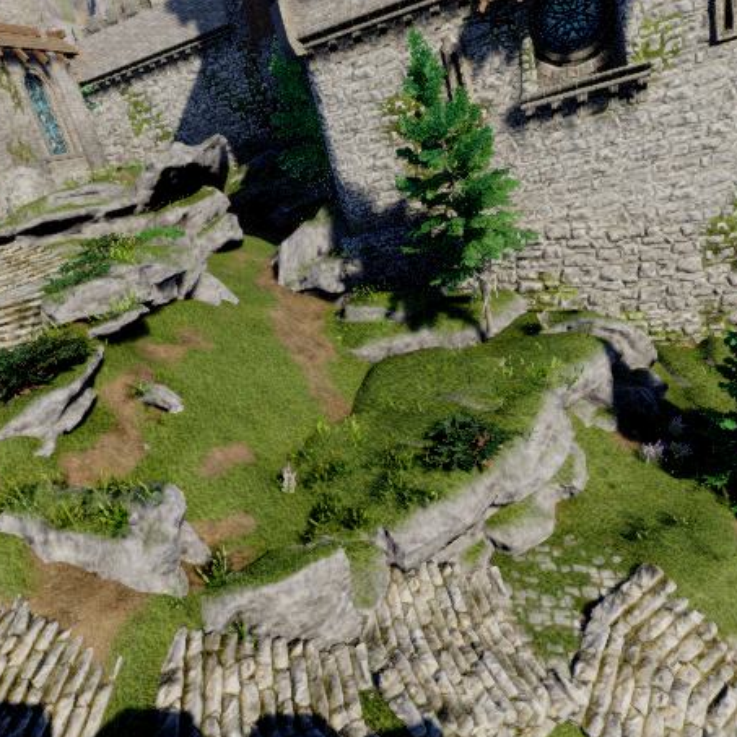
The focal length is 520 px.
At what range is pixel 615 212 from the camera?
807 inches

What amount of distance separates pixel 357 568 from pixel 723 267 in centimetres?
1801

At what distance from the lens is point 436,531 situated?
1348cm

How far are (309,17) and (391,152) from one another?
6.01 meters

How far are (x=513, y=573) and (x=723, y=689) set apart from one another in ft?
14.5

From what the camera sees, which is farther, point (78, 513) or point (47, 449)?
point (47, 449)

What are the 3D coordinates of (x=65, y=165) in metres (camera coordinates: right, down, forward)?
(-14.86, -9.98, 23.21)

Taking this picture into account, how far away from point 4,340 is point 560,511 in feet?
53.7

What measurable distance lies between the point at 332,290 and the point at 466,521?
1178cm

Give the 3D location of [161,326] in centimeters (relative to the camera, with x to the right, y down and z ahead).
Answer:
(-720, -151, 1733)

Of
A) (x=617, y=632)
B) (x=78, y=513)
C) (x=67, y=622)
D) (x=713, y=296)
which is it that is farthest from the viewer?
(x=713, y=296)

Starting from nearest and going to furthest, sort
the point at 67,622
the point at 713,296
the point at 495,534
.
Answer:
the point at 67,622 → the point at 495,534 → the point at 713,296

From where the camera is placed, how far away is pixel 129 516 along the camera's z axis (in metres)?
10.8

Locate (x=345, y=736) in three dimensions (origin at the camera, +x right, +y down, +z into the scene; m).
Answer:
(-0.48, 6.32, 9.86)

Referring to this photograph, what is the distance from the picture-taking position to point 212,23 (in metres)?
30.7

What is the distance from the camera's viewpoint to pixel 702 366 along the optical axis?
66.0 feet

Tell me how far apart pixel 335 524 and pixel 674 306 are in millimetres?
16011

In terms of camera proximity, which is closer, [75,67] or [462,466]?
[462,466]

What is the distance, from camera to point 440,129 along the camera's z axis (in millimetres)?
16269

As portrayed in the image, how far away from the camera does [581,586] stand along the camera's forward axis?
548 inches

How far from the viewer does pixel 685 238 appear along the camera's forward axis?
2038 cm

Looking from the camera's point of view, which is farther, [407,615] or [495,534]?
[495,534]

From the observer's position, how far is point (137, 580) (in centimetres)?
1042
